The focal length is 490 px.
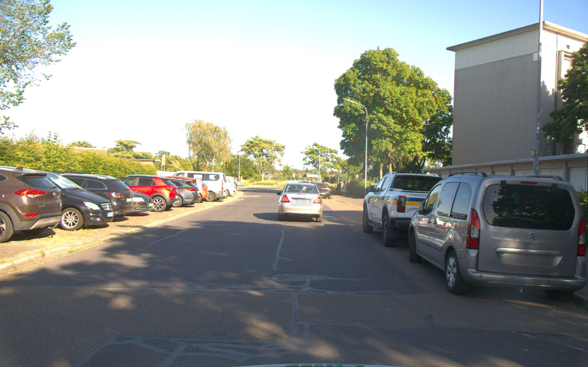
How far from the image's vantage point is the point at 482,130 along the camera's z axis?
173 feet

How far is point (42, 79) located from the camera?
1880cm

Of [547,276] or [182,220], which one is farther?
[182,220]

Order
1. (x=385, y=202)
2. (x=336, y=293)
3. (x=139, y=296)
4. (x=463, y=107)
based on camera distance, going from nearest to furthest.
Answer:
(x=139, y=296)
(x=336, y=293)
(x=385, y=202)
(x=463, y=107)

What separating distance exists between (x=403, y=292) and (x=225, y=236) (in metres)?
7.19

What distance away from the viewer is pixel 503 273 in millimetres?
6331

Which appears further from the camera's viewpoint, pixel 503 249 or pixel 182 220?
pixel 182 220

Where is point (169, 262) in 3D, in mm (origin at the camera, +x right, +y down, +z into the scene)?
(-2394, 1449, 9138)

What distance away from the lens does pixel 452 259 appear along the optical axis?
7676 mm

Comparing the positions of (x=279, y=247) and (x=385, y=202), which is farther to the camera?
(x=385, y=202)

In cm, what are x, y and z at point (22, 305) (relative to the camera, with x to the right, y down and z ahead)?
(-342, 147, 611)

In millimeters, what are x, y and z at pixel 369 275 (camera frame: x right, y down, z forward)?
(1237, 1579, 8614)

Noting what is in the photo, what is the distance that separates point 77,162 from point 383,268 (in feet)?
69.9

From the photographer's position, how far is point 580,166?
21383mm

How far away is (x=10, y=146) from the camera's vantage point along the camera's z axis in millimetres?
20705

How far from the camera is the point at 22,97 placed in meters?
17.2

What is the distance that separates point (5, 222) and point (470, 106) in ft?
168

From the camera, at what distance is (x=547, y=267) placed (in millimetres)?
6843

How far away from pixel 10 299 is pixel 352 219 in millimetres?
15622

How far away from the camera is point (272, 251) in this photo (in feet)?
35.8

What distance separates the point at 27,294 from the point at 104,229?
8006 mm

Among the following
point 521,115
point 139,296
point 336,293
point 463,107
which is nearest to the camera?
point 139,296

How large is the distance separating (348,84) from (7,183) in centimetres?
4070
